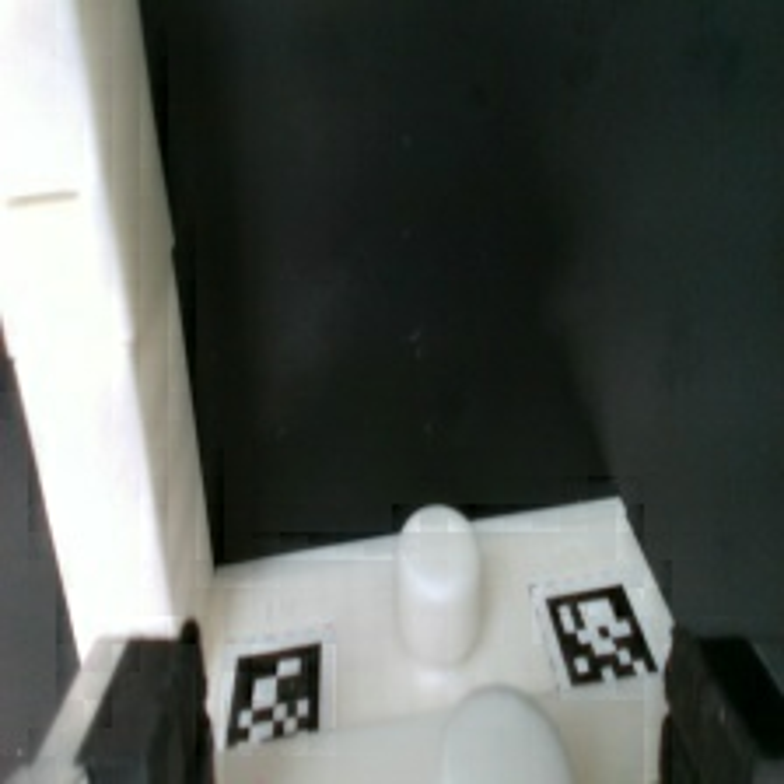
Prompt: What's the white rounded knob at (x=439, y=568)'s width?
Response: Maybe 19 mm.

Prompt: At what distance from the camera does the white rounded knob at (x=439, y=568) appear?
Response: The white rounded knob at (x=439, y=568) sits about 127 mm away.

